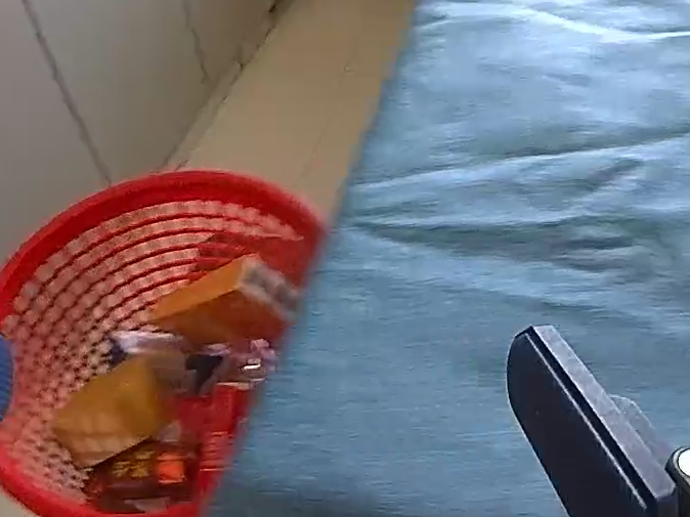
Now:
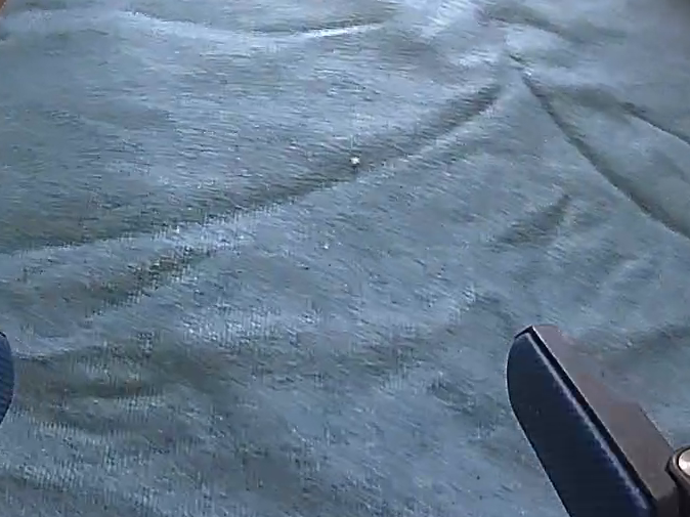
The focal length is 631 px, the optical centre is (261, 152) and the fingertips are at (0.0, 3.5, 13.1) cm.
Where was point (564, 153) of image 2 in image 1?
out of view
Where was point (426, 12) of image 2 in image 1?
out of view
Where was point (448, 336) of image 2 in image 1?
out of view
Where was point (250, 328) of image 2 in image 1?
[679, 207]
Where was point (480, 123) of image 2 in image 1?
out of view
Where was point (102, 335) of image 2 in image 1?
[586, 209]
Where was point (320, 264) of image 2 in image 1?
out of view
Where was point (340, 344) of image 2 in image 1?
out of view
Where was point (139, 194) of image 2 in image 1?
[586, 125]
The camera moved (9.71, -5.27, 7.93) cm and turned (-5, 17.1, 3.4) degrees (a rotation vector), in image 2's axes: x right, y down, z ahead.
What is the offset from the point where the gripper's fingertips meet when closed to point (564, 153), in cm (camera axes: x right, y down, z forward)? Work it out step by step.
Match in image 1: out of view, so can't triangulate
Depth ≈ 20.8 cm
Right of the camera ≈ 10.9 cm
Down from the camera ≈ 0.0 cm
From the fingertips = (right, down, depth) - fingertips = (10.9, 0.0, 20.8) - (0.0, 3.5, 13.1) = (10.9, -3.5, 7.7) cm
Between the fingers? no
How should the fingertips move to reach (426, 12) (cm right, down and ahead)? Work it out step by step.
Match in image 1: out of view, so can't triangulate
Depth ≈ 25.8 cm
Right of the camera ≈ 7.0 cm
Down from the camera ≈ -6.0 cm
From the fingertips = (right, down, depth) - fingertips = (7.0, -6.0, 25.8) - (0.0, 3.5, 13.1) = (7.0, -9.5, 12.7) cm
Between the fingers? no
